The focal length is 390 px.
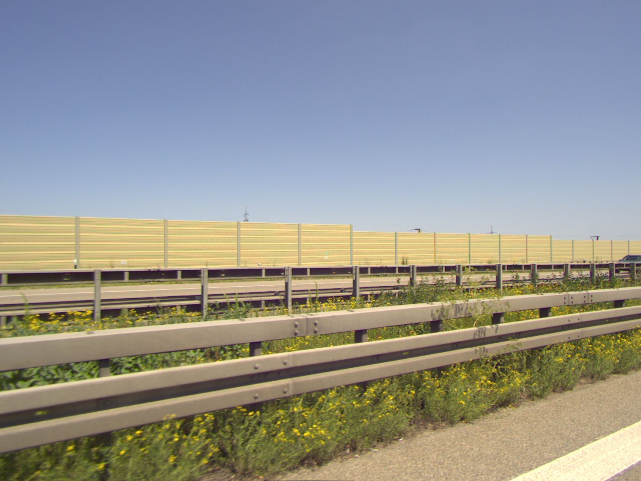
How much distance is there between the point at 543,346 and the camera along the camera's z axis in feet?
14.8

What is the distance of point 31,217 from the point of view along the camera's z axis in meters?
21.9

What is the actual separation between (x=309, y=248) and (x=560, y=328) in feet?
88.7

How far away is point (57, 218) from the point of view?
22.5m

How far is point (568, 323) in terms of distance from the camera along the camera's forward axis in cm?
496

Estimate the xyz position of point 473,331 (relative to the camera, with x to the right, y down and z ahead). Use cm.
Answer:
(151, 86, 391)

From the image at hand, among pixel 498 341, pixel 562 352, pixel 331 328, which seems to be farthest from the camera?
pixel 562 352

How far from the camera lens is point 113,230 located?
2407 cm

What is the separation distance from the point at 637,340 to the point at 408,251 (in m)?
32.0

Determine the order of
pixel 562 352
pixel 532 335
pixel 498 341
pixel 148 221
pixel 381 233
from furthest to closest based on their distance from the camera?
pixel 381 233
pixel 148 221
pixel 562 352
pixel 532 335
pixel 498 341

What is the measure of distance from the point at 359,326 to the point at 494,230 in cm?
4459

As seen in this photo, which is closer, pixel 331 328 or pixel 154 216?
pixel 331 328

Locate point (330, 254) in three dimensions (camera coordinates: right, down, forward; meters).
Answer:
(0.81, 1.09, 32.49)

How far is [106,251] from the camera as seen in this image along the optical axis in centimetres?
2385

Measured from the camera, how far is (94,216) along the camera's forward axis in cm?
2354

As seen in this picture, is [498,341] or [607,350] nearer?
[498,341]

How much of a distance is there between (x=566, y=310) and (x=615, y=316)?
588 mm

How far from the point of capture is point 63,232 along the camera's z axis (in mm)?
22714

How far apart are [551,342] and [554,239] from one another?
52.5 m

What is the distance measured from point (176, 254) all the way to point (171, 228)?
5.53ft

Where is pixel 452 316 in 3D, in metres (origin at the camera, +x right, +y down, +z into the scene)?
(1.30, 0.71, 3.91)

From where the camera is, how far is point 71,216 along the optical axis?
22.9m
